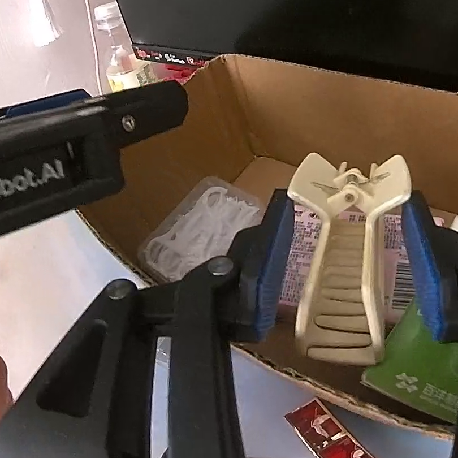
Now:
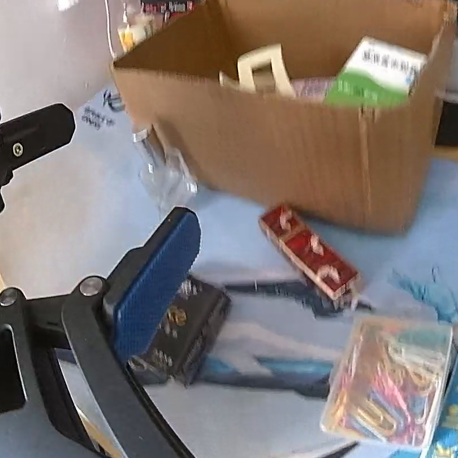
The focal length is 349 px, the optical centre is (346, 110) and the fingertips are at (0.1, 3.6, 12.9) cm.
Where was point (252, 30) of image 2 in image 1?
[275, 113]
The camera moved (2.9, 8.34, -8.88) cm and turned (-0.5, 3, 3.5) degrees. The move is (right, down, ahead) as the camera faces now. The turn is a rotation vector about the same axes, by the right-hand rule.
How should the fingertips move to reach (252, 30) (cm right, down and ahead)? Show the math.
Same point in image 1: (275, 113)
Lens distortion: small
Corrected for the turn = (275, 113) rotated by (0.5, -3, -3.5) degrees = (256, 115)
Shift in y = 115 - 30 = 85 px
Pixels from centre = 115 - 110 = 5 px
Depth = (focal length × move down - pixels from centre × move ahead) / shift = (349 × 8.34 - 5 × (-8.88)) / 85 = (2910.66 - (-44.4)) / 85 = 2955.06 / 85 = 34.8 cm
Right of the camera ≈ -9.8 cm
Down from the camera ≈ -8.3 cm
Offset = (right, down, depth) - fingertips = (-9.8, -8.3, 34.8) - (0.1, 3.6, 12.9) = (-9.9, -11.9, 21.9) cm
Between the fingers? no
